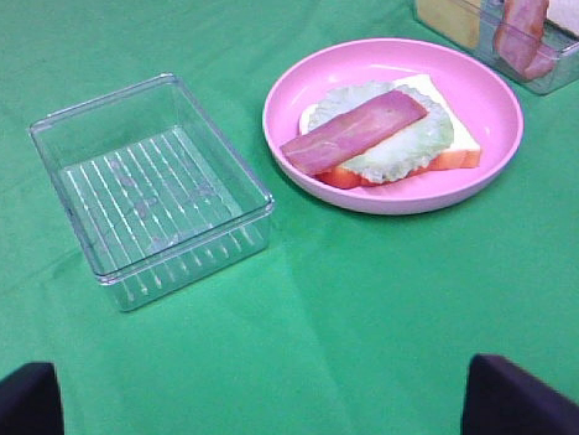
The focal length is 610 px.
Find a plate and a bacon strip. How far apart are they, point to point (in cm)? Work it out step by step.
Plate: at (478, 94), depth ≈ 53.8 cm
Bacon strip: at (343, 138), depth ≈ 49.3 cm
Gap across the image ≈ 13.2 cm
Depth gap = 53.8 - 49.3 = 4.5 cm
Distance = √(gap across the image² + depth gap²) = √(13.2² + 4.5²) = 13.9 cm
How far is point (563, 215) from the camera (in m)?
0.467
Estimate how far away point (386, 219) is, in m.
0.475
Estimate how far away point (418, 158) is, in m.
0.482
